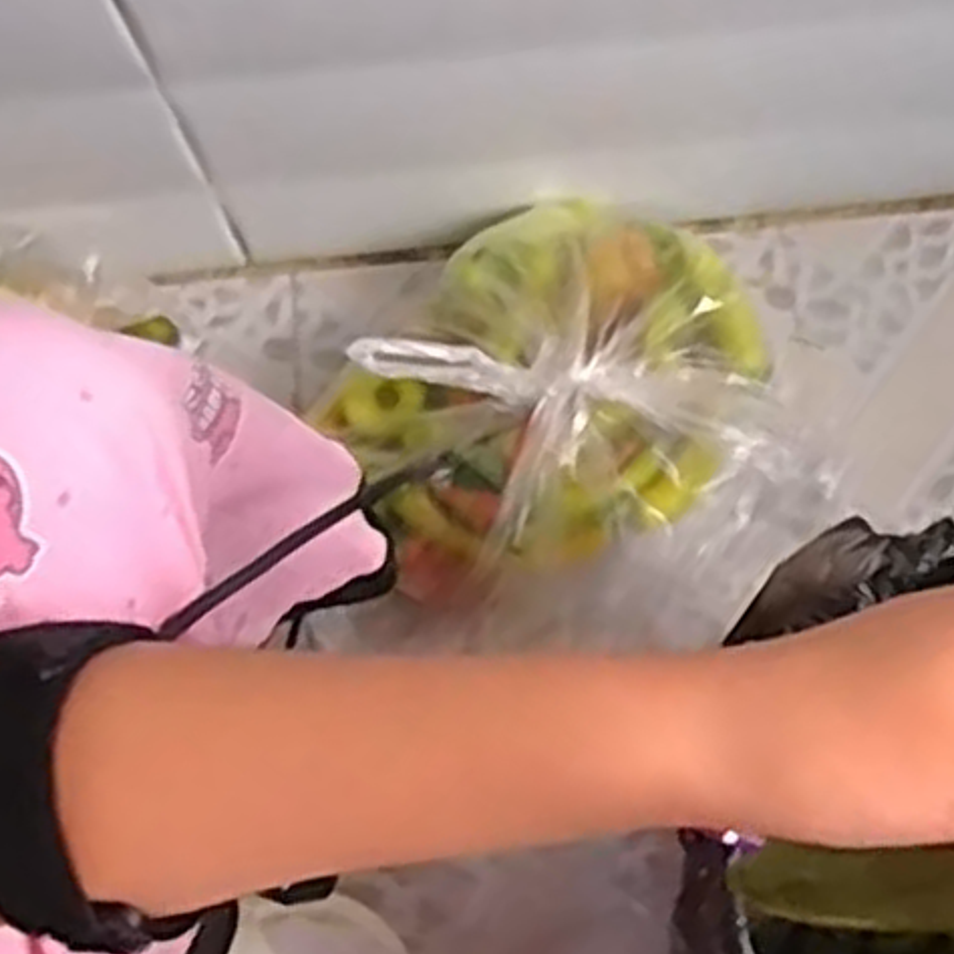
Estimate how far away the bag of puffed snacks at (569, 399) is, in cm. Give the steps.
Edges: (373, 486), (746, 289)
Real size: about 22.7 cm
Size in the image = sqrt((746 - 373)^2 + (486 - 289)^2) = 422 px
Focal length: about 1340 px
Depth = focal length * real size / size in the image = 1340 * 22.7 / 422 = 72.1 cm
